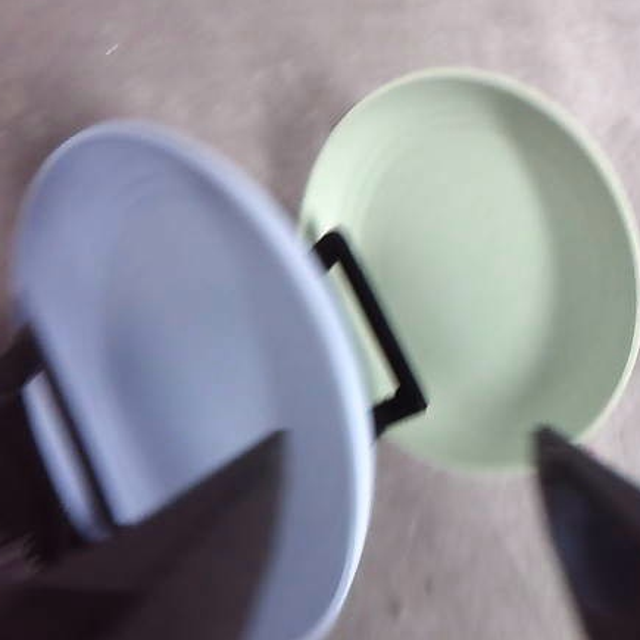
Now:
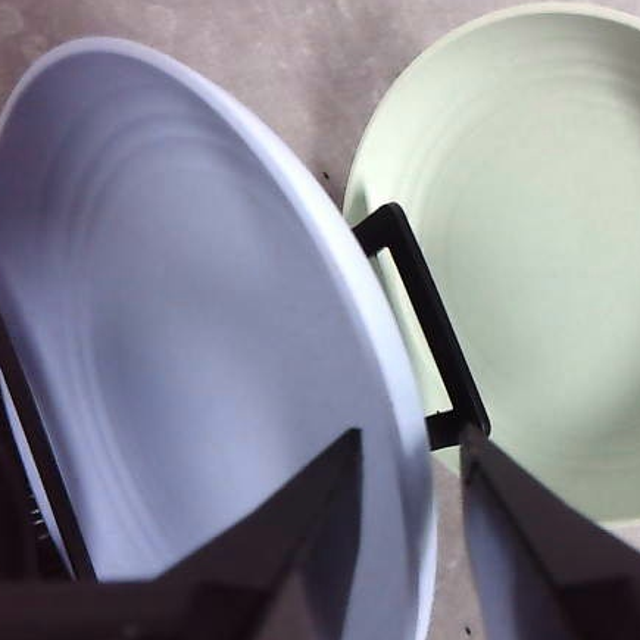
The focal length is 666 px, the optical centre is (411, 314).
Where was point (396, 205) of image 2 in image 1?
[341, 229]
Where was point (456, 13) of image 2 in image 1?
[383, 68]
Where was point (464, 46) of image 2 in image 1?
[382, 104]
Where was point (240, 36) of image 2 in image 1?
[202, 101]
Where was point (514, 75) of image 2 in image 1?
[422, 124]
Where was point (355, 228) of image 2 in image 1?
[309, 251]
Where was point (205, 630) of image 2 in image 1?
on the gripper
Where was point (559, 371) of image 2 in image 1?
[480, 351]
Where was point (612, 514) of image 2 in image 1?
[526, 455]
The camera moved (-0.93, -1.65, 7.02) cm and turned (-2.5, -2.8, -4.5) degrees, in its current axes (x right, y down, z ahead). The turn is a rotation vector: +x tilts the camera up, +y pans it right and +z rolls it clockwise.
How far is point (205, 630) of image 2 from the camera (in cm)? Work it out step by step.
In image 1: it moves with the camera, so can't triangulate
Estimated depth ≈ 5.8 cm
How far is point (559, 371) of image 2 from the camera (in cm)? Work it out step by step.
In image 1: (480, 351)
Lens distortion: small
Without the rotation = (480, 351) rotated by (2.5, 2.8, 4.5) degrees = (511, 329)
Disparity in x = 511 - 559 = -48 px
Pixels from centre = 511 - 411 = 100 px
Depth = (focal length * move right - pixels from centre * move ahead) / disparity = (666 * (-0.93) - 100 * 7.02) / (-48) = (-619.38 - 702) / (-48) = -1321.38 / (-48) = 27.5 cm
